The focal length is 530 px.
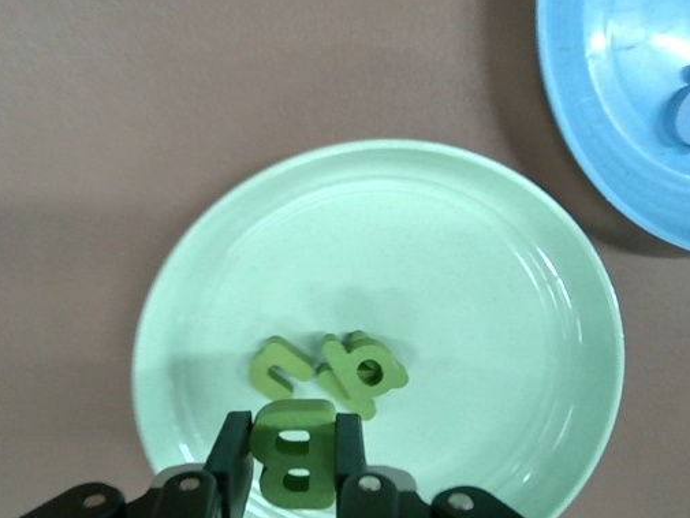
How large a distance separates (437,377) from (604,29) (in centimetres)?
15.8

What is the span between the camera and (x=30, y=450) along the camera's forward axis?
0.236m

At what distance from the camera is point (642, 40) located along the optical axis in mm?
213

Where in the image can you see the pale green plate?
[499, 298]

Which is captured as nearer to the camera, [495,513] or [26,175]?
[495,513]

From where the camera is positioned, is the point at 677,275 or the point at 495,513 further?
the point at 677,275

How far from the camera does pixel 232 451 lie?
13.5 centimetres

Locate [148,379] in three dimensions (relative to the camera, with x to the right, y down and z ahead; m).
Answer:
(-0.078, 0.048, 0.207)

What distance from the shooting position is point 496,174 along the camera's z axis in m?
0.198

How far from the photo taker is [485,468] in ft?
0.816

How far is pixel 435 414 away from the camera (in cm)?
24.2

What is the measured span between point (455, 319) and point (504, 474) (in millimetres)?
80

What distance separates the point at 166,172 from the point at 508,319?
158 millimetres

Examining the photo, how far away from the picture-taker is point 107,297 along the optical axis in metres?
0.223

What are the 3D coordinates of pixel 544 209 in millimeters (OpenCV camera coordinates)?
(75, -19, 203)

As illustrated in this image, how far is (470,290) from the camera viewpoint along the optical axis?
0.229m

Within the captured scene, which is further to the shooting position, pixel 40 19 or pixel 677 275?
pixel 677 275

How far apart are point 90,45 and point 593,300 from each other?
0.223m
